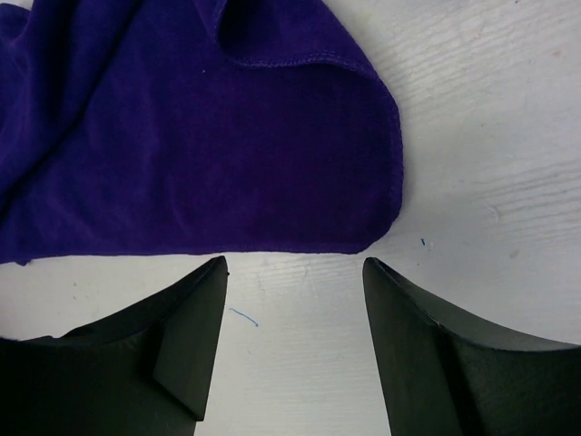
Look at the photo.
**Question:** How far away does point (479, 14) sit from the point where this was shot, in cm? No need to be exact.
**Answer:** 15 centimeters from the camera.

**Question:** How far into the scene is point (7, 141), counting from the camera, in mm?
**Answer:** About 284 millimeters.

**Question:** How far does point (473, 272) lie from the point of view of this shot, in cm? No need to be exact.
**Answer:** Its depth is about 18 centimeters.

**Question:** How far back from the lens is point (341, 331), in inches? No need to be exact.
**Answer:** Point (341, 331) sits about 9 inches away.

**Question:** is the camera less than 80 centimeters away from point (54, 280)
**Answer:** yes

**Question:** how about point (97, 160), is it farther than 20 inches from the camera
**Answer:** no

